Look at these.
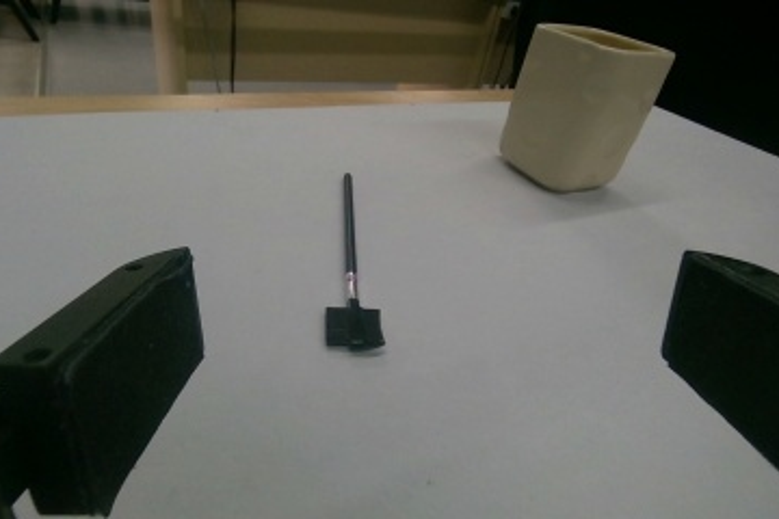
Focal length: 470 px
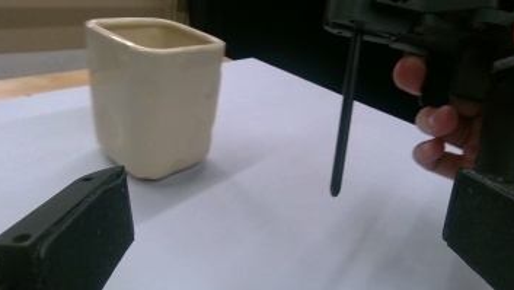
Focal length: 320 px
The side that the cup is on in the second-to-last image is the right.
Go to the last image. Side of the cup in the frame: left.
